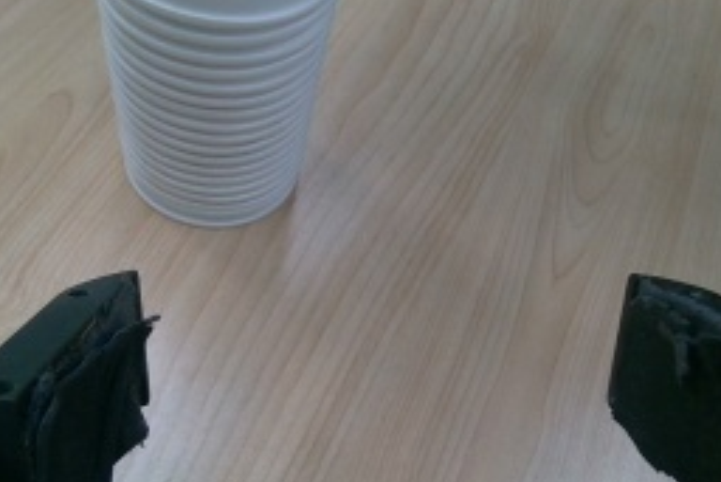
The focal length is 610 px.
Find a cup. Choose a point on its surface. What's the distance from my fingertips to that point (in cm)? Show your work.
Where the fingertips would meet: pixel (372, 309), depth ≈ 11.2 cm
Cup: pixel (215, 23), depth ≈ 16.0 cm
Ahead = object depth - fingertip depth = 16.0 - 11.2 = 4.8 cm
Right of the fingertips ≈ -3.7 cm
Down from the fingertips ≈ -7.4 cm
Straight-line distance = √(ahead² + right² + down²) = √(4.8² + (-3.7)² + (-7.4)²) = 9.6 cm
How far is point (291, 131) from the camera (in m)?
0.22
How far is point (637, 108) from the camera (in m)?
0.32
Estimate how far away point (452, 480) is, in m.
0.21
